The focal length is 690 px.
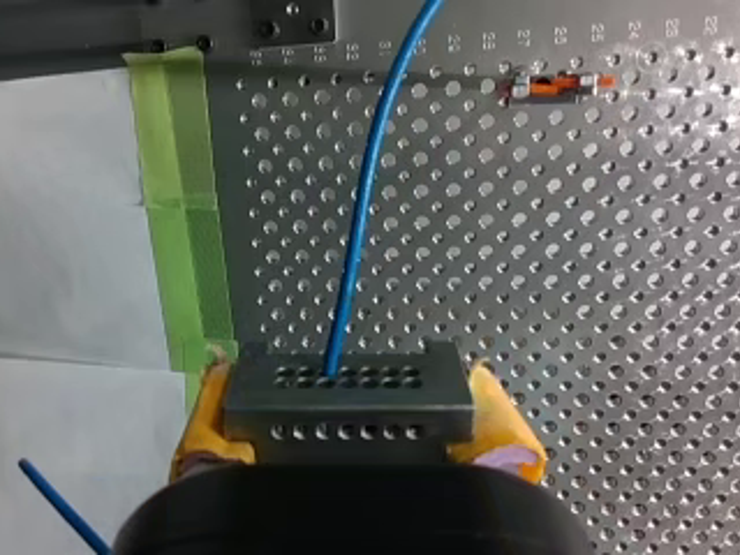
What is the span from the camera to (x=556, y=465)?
0.478m

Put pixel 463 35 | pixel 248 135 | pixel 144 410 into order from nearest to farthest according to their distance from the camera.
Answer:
pixel 463 35 < pixel 248 135 < pixel 144 410

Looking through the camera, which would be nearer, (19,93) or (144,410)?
(19,93)

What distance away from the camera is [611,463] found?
0.473 metres

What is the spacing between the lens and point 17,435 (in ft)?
1.751

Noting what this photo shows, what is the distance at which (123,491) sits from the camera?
0.534 m

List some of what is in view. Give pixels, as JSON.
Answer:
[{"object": "dark connector", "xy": [348, 387]}]

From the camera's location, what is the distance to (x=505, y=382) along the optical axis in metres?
0.472

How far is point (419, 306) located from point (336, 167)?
105 millimetres

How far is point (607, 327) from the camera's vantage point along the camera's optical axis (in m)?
0.449

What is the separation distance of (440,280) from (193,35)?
0.218m

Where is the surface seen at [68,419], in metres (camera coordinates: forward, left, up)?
(0.521, 0.231, -0.109)

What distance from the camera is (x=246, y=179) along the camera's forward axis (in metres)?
0.451

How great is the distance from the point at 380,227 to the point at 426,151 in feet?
0.182

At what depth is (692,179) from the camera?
1.382 feet

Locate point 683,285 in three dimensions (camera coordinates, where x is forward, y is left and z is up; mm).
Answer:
(437, -191, -5)

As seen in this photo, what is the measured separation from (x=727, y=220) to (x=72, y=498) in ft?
1.675

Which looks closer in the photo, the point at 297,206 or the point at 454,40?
the point at 454,40
